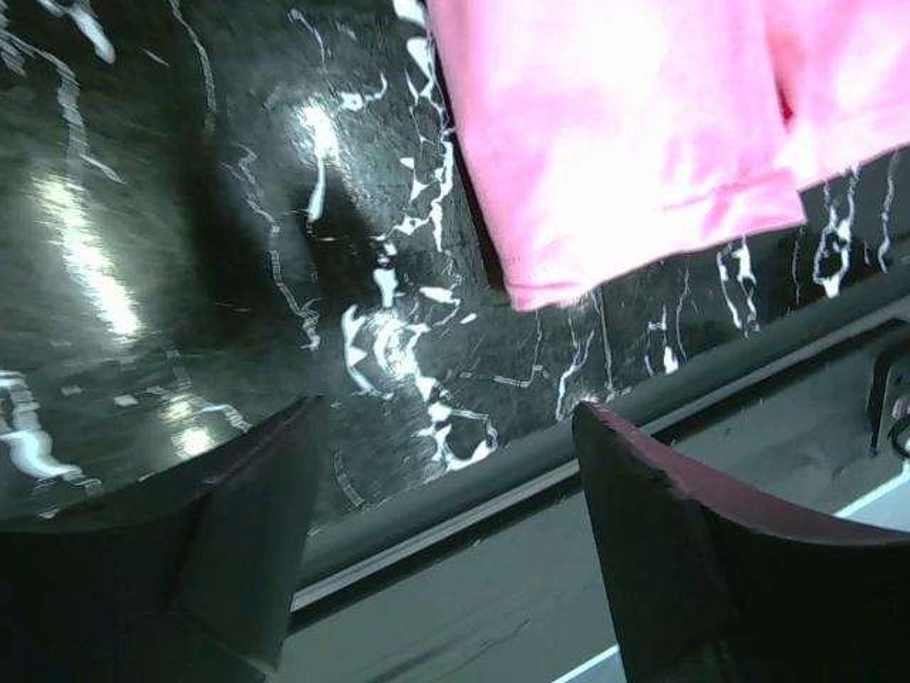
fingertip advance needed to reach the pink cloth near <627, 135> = 10.8 centimeters
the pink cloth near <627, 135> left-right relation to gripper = right
